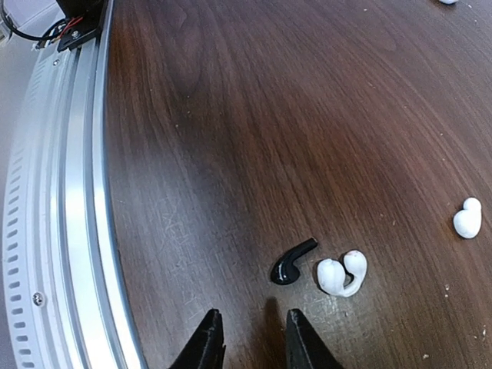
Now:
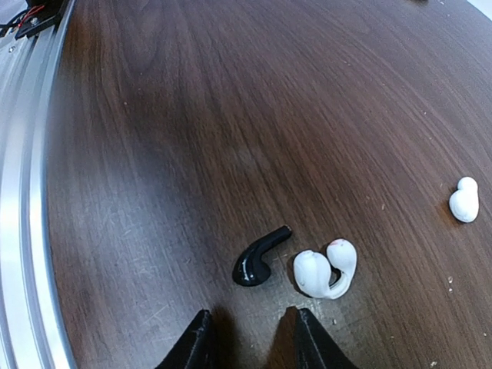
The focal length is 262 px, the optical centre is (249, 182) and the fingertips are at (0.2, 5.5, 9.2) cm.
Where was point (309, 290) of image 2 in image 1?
[328, 289]
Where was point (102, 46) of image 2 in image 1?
[148, 65]
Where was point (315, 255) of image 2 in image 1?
[333, 263]
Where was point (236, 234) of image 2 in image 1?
[274, 243]
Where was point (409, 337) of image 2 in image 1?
[406, 332]
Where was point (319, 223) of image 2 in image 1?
[340, 236]
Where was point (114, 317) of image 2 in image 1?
[175, 306]
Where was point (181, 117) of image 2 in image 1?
[227, 141]
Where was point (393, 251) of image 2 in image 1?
[399, 261]
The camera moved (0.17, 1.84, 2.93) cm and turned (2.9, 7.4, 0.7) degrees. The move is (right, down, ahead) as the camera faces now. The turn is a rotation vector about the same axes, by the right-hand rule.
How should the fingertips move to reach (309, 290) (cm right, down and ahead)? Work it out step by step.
In image 1: (328, 289)
Lens distortion: too large to triangulate
Depth by eye ~ 9.7 cm
Right of the camera ~ 2.4 cm
Down from the camera ~ 4.4 cm
Offset = (right, down, depth) - fingertips = (2.4, 4.4, 9.7) - (0.2, 5.5, 9.2) = (2.2, -1.1, 0.5) cm
Between the fingers? maybe
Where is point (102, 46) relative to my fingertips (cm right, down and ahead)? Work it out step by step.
In image 1: (148, 65)
Lens distortion: too large to triangulate
Depth by eye ~ 18.0 cm
Right of the camera ~ -12.8 cm
Down from the camera ~ -11.8 cm
Offset = (right, down, depth) - fingertips = (-12.8, -11.8, 18.0) - (0.2, 5.5, 9.2) = (-13.0, -17.3, 8.8) cm
Between the fingers? no
